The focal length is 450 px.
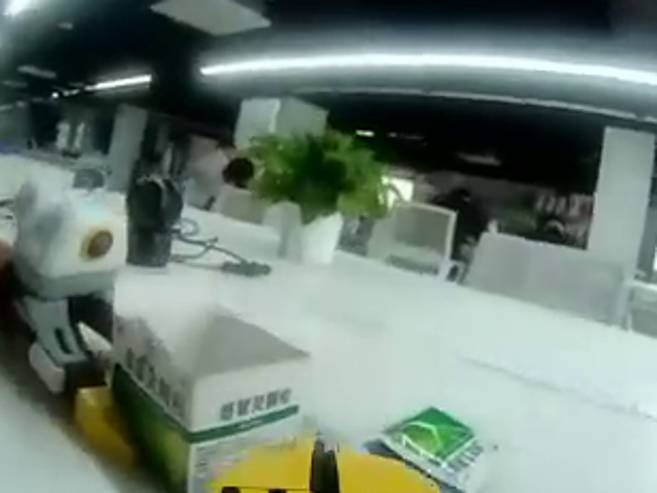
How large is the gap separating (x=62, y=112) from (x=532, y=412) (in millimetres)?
5608

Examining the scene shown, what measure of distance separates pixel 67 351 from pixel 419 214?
281.9 centimetres

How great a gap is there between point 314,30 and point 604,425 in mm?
4122

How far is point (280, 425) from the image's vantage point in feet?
0.757

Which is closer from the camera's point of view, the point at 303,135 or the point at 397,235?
the point at 303,135

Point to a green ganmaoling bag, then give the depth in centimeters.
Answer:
[438, 444], 24.7 centimeters

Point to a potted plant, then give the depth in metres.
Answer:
(316, 171), 0.961 metres

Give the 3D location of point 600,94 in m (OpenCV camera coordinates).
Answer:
(2.600, -1.430, 3.581)

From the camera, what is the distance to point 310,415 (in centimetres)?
32.5

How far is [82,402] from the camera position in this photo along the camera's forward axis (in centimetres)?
21.5

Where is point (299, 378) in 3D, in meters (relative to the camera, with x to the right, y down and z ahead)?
(-0.015, 0.071, 0.233)

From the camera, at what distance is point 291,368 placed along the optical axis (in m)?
0.227

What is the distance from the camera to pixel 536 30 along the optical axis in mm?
2980

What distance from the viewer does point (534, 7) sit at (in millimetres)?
2710

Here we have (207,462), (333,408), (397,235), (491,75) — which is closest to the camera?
(207,462)

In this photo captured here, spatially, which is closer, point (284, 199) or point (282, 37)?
point (284, 199)

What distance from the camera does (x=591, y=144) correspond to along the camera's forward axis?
4023mm

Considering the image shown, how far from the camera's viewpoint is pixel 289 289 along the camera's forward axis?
28.81 inches

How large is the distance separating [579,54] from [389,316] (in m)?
3.529
